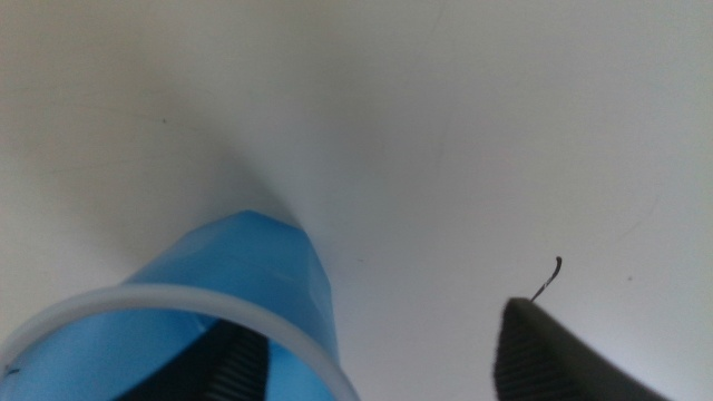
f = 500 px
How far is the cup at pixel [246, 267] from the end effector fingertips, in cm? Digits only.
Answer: 3.9
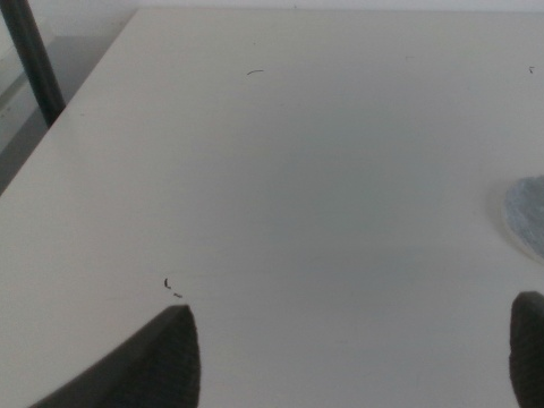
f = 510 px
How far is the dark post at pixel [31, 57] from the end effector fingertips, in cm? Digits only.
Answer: 37.6
